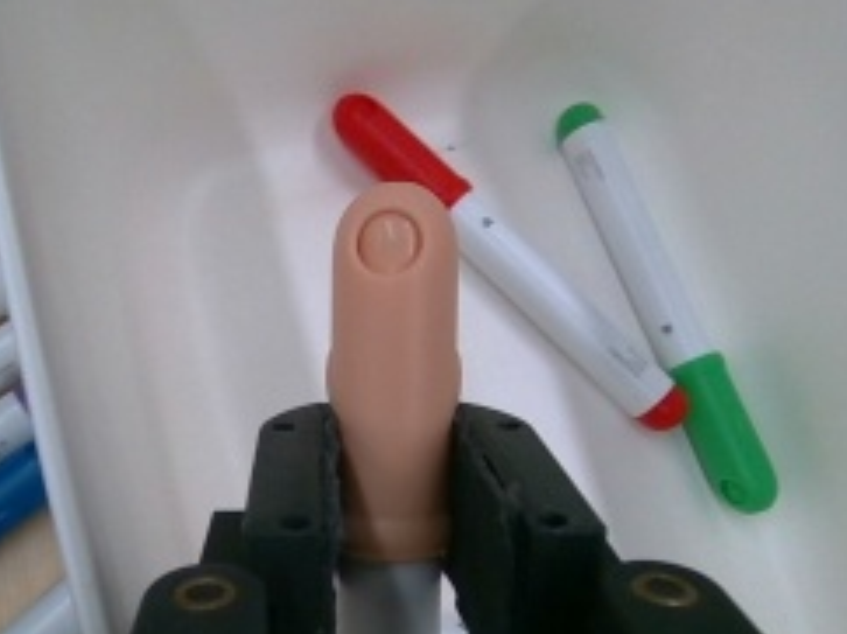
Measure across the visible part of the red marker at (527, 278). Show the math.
Actual size ~ 13.4 cm
Edges: (338, 99), (678, 422)
Size in the image = sqrt((678 - 338)**2 + (422 - 99)**2) = 469 px
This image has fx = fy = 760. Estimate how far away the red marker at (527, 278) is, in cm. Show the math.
Distance = focal length * actual size / size in the image = 760 * 13.4 / 469 = 21.7 cm
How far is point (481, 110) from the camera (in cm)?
23.8
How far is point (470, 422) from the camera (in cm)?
10.0
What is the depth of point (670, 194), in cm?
22.8
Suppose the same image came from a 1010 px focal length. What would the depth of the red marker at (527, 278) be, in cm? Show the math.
Distance = focal length * actual size / size in the image = 1010 * 13.4 / 469 = 28.9 cm
